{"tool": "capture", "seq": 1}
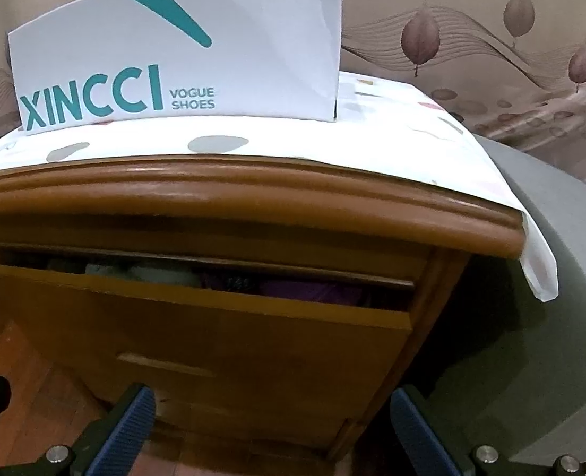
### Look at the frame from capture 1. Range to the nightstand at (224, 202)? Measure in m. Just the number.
0.152

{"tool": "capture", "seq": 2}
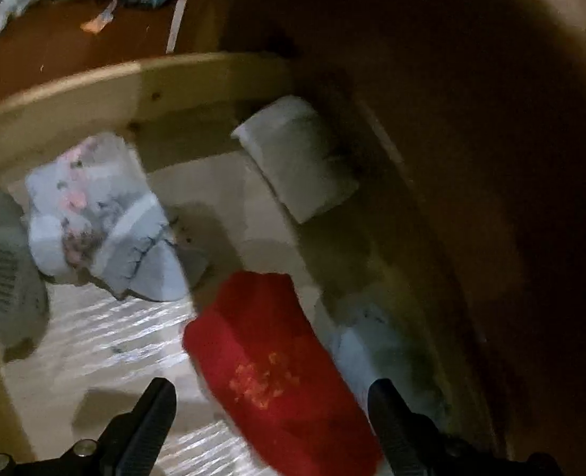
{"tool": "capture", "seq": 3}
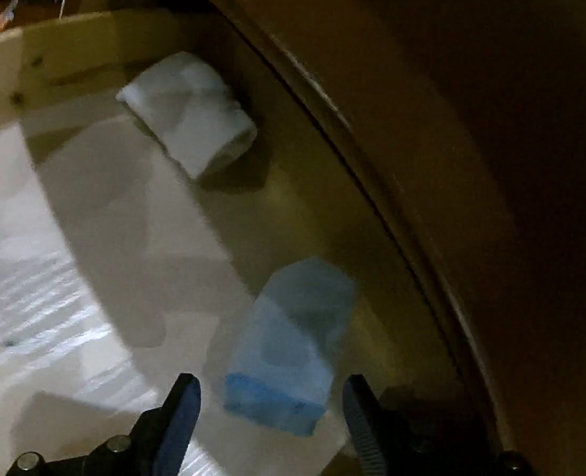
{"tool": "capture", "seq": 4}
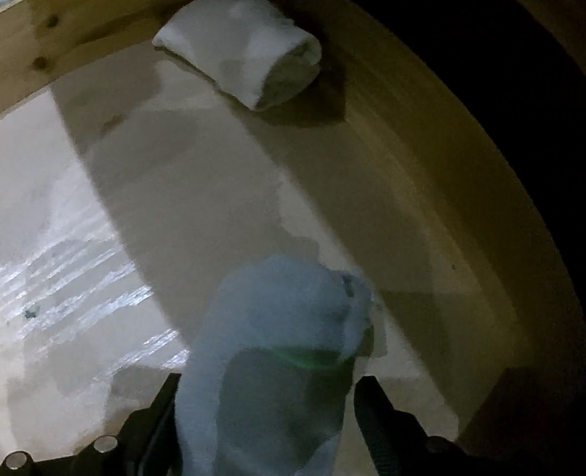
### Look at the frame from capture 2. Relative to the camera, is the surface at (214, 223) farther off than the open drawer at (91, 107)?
yes

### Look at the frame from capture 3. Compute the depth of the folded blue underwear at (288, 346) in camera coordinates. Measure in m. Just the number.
0.160

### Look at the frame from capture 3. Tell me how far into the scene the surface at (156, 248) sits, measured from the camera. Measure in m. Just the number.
0.178

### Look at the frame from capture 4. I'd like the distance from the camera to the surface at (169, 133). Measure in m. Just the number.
0.168

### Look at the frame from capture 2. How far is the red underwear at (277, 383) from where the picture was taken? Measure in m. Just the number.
0.160

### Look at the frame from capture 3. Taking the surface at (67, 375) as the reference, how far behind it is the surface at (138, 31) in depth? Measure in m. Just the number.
0.049

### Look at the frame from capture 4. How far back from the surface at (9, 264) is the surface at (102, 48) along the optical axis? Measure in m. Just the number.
0.050

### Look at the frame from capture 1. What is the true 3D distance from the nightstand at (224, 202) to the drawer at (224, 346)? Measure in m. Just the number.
0.135

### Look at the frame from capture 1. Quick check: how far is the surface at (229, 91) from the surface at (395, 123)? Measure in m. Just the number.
0.126

